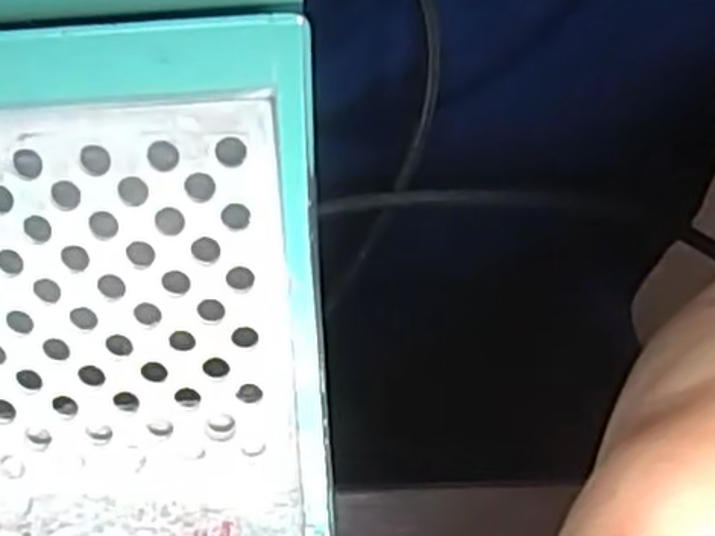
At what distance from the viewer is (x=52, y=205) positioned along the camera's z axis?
0.472 ft

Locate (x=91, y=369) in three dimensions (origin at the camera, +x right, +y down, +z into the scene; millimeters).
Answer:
(-42, 16, 154)

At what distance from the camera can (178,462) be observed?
16.1cm

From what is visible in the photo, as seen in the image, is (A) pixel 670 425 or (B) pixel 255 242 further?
(B) pixel 255 242

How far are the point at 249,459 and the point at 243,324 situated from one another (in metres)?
0.02

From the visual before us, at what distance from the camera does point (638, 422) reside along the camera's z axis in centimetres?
11.6

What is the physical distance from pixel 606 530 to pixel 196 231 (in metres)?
0.07

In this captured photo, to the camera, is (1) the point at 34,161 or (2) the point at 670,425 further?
(1) the point at 34,161

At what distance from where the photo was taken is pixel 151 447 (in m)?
0.16

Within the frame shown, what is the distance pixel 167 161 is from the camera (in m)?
0.14

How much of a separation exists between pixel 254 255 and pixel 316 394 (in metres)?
0.02

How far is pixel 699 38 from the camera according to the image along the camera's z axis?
32.7cm

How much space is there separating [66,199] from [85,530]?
53 mm

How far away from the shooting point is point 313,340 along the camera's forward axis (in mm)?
152

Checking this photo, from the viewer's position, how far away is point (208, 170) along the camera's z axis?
0.14 metres

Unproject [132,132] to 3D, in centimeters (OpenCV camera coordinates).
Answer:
(-3.3, -2.0, 14.2)

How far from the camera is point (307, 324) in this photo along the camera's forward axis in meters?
0.15

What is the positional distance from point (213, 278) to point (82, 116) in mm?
31

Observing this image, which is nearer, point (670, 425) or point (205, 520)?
point (670, 425)

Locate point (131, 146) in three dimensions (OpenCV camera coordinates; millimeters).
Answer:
(-33, -18, 142)

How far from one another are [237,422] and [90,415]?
2.4 cm
